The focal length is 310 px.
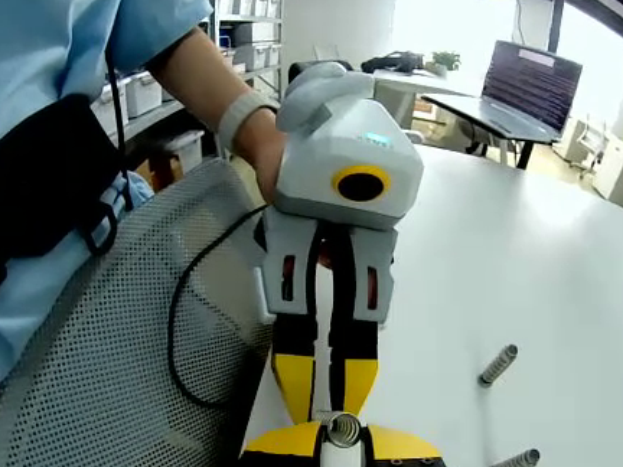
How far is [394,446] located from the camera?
0.080 m

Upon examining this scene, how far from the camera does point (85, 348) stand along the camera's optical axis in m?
0.157

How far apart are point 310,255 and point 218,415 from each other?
0.174 m

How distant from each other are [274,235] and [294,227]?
1.3cm

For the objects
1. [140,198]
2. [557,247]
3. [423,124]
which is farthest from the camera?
[423,124]

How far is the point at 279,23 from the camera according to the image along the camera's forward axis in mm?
3200

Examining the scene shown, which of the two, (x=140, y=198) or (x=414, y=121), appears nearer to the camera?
(x=140, y=198)

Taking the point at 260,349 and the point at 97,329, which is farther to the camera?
the point at 260,349

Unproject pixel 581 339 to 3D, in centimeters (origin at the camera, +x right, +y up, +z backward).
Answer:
(34.1, -11.9, -25.6)

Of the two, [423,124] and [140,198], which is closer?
[140,198]

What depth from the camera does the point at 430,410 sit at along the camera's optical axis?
21.6 centimetres

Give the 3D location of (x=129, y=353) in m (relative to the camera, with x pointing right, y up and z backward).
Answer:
(-0.137, -0.082, -0.184)

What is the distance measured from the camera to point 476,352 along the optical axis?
0.851 ft

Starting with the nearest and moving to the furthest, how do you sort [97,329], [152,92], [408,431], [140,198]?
[97,329] → [408,431] → [140,198] → [152,92]

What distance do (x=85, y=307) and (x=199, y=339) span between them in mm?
107

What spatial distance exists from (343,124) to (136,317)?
0.196 metres

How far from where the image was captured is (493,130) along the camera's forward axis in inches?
23.81

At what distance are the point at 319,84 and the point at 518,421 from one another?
310 mm

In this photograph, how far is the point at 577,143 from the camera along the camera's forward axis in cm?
283.0

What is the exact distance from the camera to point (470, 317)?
11.61 inches

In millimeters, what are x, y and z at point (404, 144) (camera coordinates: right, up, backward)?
(43, 43, -137)

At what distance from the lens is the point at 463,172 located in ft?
1.969

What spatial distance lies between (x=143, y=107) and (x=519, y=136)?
1690mm
